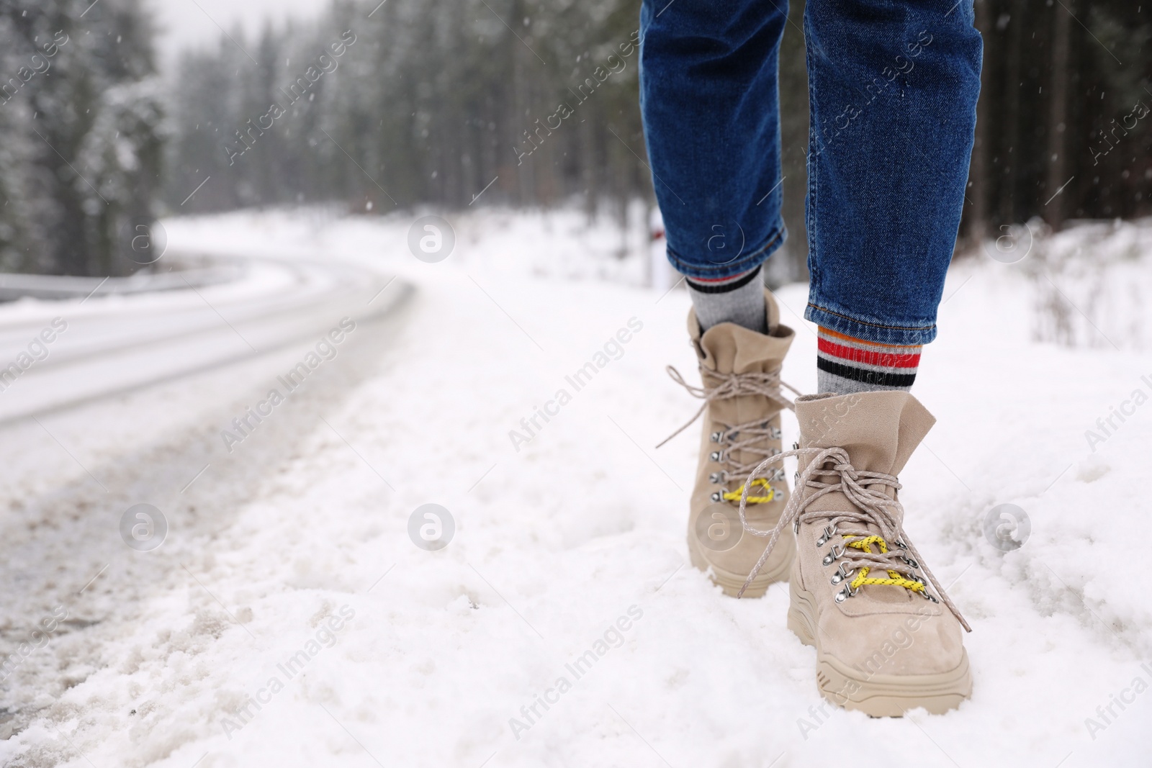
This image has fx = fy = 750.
The estimated depth of the boot sole at pixel column 875, row 687 from the camera is 18 in.
The estimated depth of the cuffed jean hem at pixel column 869, row 326 from the camera is 20 in.
The estimated depth of the boot lace at pixel column 852, row 527 from the camera is 20 in.
The estimated depth of the gray knit sock at pixel column 731, row 301 from the camera is 26 in.
The estimated depth of the point at column 885, row 291 from the camera is 19 in.
The estimated depth of the beige suede boot at pixel column 867, row 562 from the camera is 20 in.
